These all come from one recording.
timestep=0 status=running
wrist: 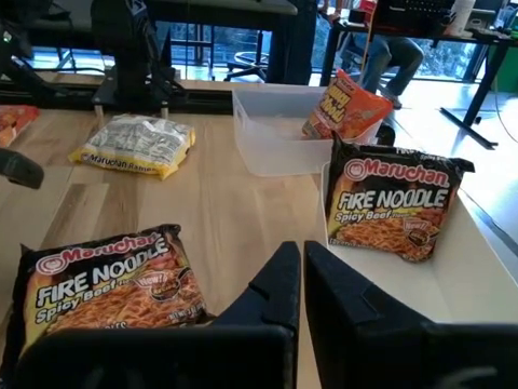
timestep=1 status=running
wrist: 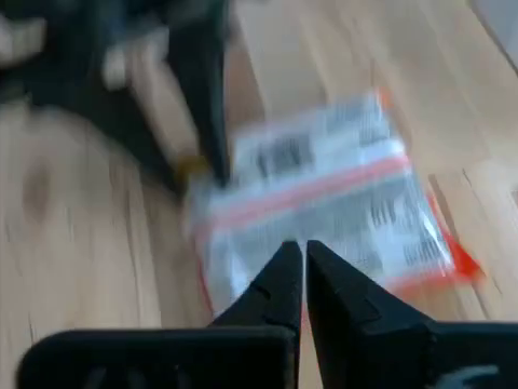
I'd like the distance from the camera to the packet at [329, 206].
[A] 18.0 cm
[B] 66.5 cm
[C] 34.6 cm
A

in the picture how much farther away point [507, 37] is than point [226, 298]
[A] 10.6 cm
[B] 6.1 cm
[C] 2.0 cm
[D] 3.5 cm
B

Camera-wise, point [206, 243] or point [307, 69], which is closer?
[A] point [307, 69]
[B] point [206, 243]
B

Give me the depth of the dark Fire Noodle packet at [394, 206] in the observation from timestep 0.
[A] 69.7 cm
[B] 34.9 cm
B

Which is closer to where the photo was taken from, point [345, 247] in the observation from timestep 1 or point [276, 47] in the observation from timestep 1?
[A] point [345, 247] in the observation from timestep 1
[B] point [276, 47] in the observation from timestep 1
A

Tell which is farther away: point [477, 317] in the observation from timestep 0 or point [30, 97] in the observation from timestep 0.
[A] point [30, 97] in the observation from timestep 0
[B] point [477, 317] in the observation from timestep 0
A

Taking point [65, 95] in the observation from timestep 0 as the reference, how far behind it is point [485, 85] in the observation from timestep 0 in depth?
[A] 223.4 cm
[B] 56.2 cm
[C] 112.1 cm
A

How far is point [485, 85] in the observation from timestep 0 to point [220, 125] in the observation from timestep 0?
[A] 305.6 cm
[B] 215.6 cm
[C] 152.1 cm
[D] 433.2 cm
A

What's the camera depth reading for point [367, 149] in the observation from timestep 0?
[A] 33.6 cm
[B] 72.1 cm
A

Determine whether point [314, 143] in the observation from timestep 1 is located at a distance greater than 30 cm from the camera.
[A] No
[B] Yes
A

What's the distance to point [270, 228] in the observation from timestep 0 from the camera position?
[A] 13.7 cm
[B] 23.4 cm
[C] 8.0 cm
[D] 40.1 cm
D

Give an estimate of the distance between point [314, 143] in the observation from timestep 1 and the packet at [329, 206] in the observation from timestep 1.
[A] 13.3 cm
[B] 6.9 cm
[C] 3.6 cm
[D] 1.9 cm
C

